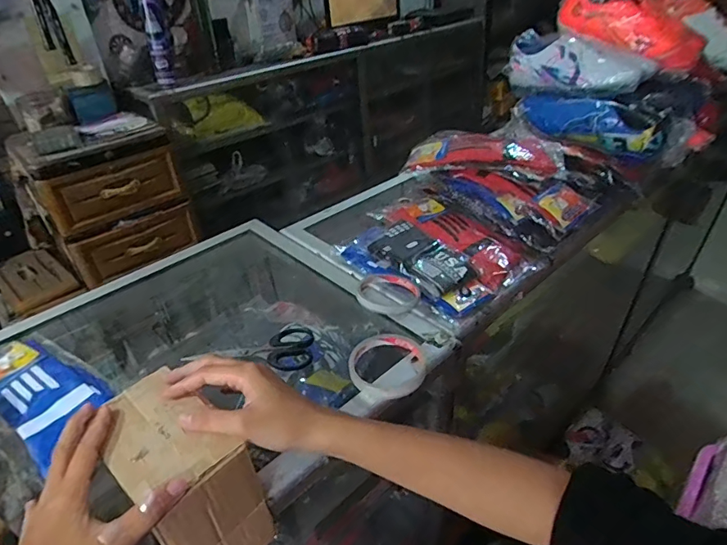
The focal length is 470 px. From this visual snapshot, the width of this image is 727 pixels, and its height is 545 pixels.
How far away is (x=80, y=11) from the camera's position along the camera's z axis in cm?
163.4

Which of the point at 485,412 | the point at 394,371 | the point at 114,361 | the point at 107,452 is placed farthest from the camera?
the point at 114,361

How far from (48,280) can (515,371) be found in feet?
5.129

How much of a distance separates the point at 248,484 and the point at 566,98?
84.0 centimetres

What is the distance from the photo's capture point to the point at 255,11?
2.094 metres

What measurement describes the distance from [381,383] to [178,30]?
1.793 metres

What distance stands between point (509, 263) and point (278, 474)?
0.435 meters

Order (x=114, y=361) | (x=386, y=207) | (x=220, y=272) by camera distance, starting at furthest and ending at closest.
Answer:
1. (x=220, y=272)
2. (x=114, y=361)
3. (x=386, y=207)

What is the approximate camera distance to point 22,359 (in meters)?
0.548

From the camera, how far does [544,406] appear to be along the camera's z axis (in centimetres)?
141.6

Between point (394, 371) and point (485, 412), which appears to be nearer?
point (394, 371)

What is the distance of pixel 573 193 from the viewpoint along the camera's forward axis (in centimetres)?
72.5

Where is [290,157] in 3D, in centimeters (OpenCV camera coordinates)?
(-34.0, -53.4, 219.0)

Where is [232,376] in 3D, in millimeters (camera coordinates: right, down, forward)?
(-109, 86, 390)

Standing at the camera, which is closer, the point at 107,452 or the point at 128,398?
the point at 107,452

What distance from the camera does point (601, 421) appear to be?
1320 mm

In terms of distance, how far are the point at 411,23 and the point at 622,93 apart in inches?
70.16

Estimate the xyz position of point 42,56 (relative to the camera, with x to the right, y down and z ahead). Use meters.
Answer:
(-1.072, -0.724, 1.579)

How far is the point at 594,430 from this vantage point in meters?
1.312

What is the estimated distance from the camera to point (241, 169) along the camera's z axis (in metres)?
2.010

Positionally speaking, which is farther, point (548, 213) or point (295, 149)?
point (295, 149)

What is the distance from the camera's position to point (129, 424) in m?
0.388

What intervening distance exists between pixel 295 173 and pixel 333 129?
0.900ft
